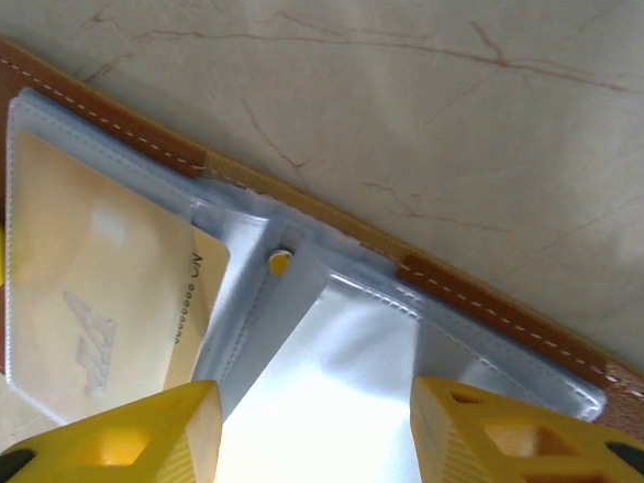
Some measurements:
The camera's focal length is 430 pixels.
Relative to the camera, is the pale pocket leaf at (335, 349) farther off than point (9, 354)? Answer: No.
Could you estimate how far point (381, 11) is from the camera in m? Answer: 0.070
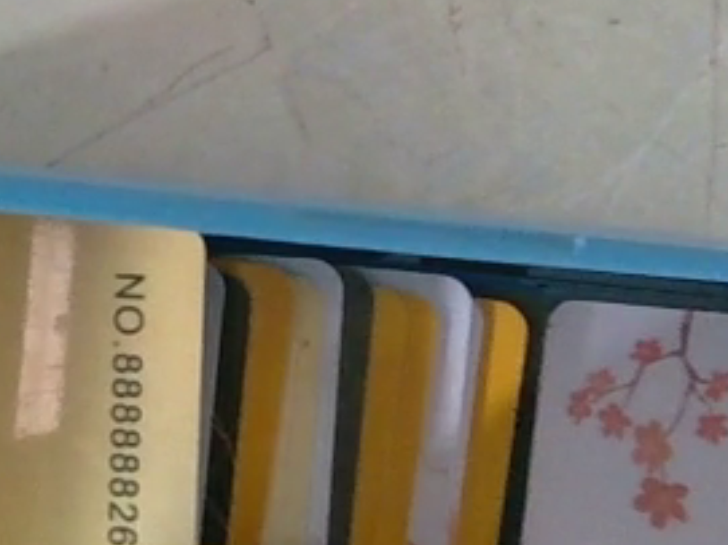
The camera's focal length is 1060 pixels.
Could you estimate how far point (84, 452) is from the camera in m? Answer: 0.095
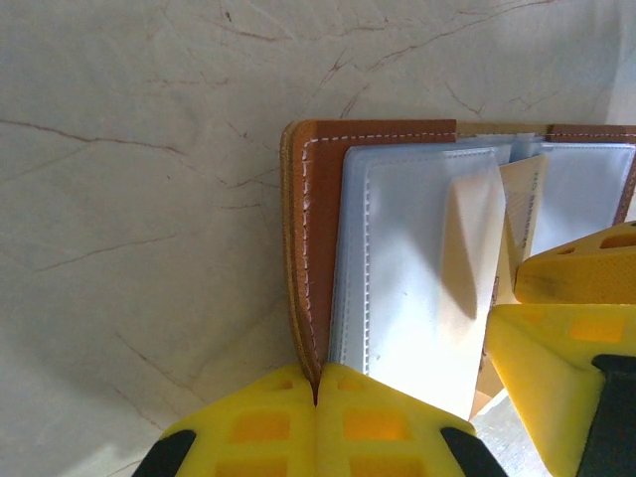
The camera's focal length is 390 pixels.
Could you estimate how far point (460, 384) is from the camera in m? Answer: 0.121
